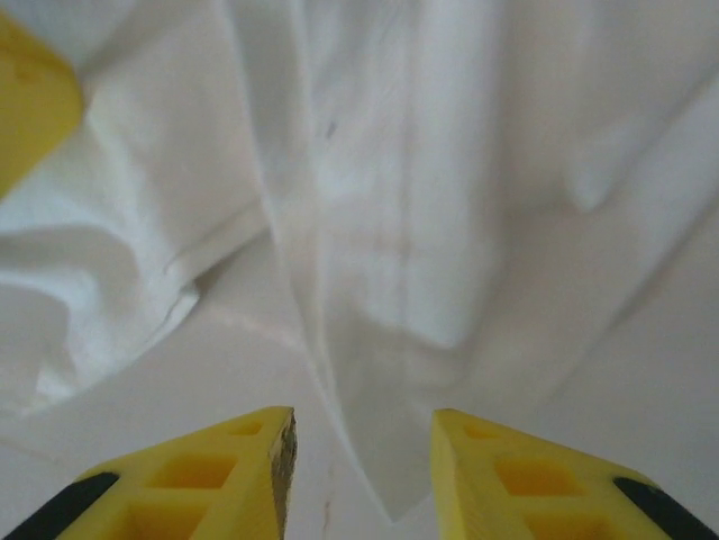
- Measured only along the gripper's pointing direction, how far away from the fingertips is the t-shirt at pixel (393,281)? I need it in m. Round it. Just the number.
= 0.05
